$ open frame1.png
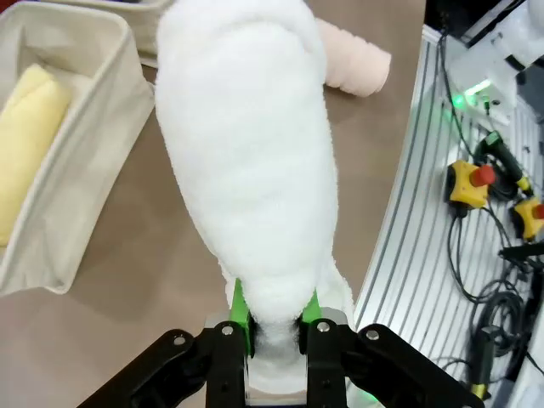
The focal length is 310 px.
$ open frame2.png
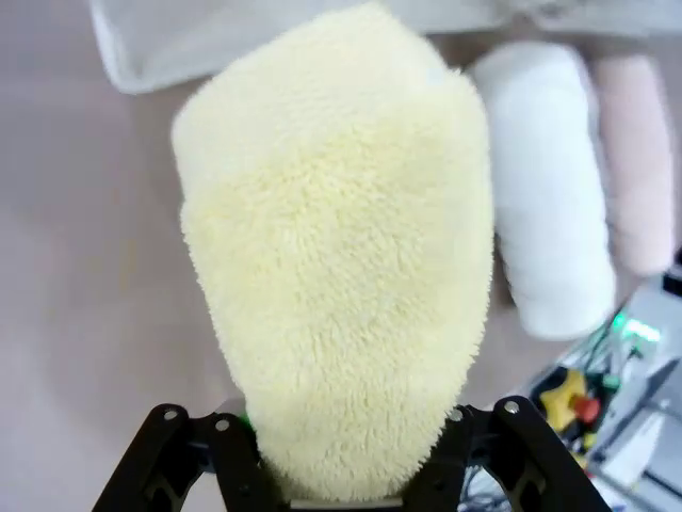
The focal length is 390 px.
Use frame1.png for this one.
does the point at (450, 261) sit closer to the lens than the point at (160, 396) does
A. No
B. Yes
A. No
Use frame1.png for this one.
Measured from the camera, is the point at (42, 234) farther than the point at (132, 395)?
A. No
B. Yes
B. Yes
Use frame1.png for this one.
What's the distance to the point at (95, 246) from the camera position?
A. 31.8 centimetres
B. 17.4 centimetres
A. 31.8 centimetres
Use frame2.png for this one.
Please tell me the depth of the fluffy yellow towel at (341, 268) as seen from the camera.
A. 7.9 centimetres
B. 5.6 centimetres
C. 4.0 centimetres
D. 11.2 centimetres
A. 7.9 centimetres
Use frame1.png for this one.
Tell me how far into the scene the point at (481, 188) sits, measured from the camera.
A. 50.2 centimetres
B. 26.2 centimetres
A. 50.2 centimetres
